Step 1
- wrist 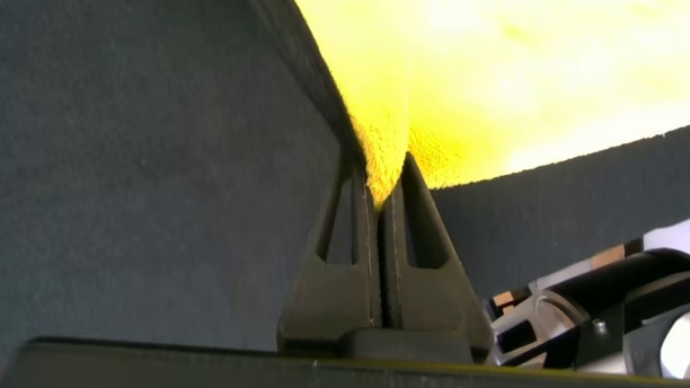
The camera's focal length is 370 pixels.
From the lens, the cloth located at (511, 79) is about 209mm away.
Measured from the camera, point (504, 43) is 213mm away.
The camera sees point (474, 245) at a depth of 281mm.
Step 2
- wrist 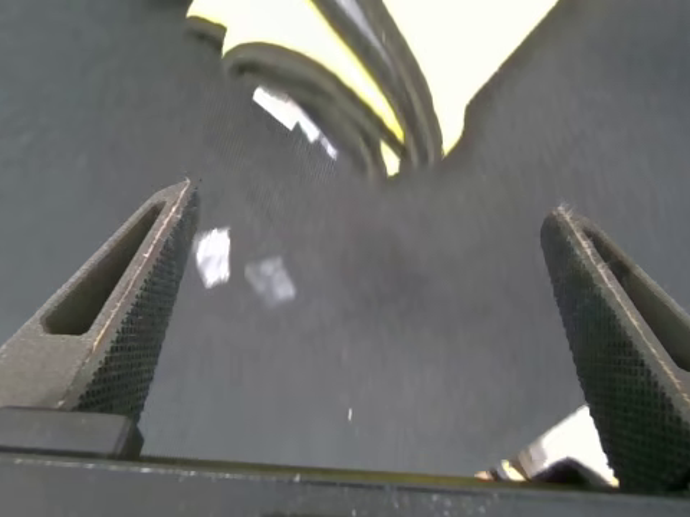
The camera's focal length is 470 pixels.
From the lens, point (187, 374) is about 267mm away.
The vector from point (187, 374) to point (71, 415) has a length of 220mm.
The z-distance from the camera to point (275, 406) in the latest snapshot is 275mm.
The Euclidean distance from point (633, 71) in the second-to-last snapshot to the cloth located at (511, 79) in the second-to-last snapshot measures 82mm.
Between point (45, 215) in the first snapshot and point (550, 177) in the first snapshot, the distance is 344mm.
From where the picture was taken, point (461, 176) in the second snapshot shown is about 275mm away.
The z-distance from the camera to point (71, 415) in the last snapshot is 59mm.
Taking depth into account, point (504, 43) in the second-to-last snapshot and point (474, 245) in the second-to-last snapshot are 144mm apart.
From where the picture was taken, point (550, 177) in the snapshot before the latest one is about 278mm away.
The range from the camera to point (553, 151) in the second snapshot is 281mm.
